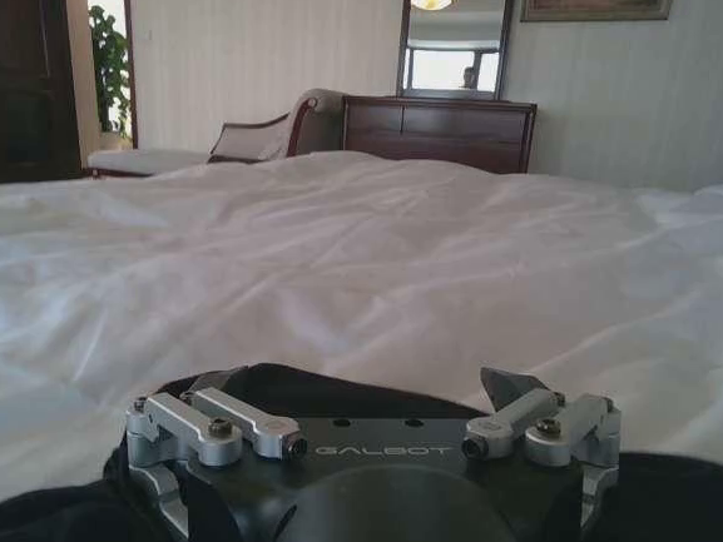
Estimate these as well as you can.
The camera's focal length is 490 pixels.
Which would the camera see as farther away: pixel column 342, row 84 or pixel column 46, row 89?
A: pixel column 46, row 89
B: pixel column 342, row 84
Answer: A
Which is the more faraway one, pixel column 374, row 92 or pixel column 166, row 138?
A: pixel column 166, row 138
B: pixel column 374, row 92
Answer: A
Quick one: depth of pixel column 119, row 248?
A: 2.59 metres
B: 1.46 metres
C: 0.82 metres
D: 0.46 metres
Answer: D
